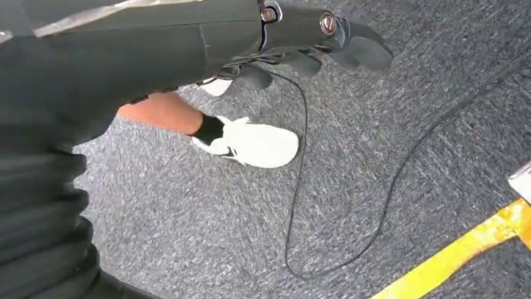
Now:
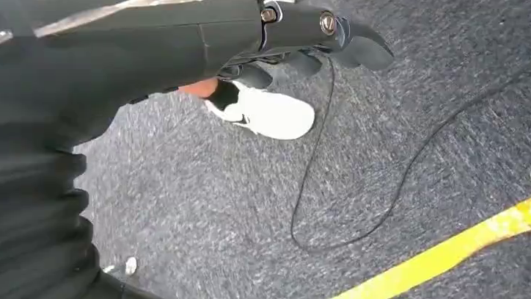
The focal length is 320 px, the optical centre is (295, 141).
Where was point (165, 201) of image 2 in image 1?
[160, 240]
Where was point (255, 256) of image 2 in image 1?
[252, 288]
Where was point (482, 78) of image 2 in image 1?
[452, 92]
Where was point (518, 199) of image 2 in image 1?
[499, 206]
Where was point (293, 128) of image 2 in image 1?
[279, 155]
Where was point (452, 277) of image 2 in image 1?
[445, 291]
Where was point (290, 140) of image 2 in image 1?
[277, 168]
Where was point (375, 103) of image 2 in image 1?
[355, 125]
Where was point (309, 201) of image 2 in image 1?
[300, 227]
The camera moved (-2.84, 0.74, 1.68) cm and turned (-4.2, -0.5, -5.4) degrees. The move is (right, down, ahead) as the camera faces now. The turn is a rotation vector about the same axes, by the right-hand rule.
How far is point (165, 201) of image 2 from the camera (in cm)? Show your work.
Match in image 1: (160, 240)
Lens distortion: small
Corrected for the turn = (160, 240) rotated by (4.2, 0.5, 5.4) degrees = (158, 202)
Disparity in x = 158 − 165 = -7 px, too small to triangulate
Depth ≈ 95.3 cm
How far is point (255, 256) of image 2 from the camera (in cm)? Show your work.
Match in image 1: (252, 288)
Lens distortion: small
Corrected for the turn = (252, 288) rotated by (4.2, 0.5, 5.4) degrees = (244, 256)
Disparity in x = 244 − 255 = -11 px
Pixels from centre = 244 − 295 = -51 px
Depth = (focal length × move right − pixels from centre × move ahead) / disparity = (320 × (-2.84) − (-51) × 1.68) / (-11) = (-908.8 − (-85.68)) / (-11) = -823.12 / (-11) = 74.8 cm
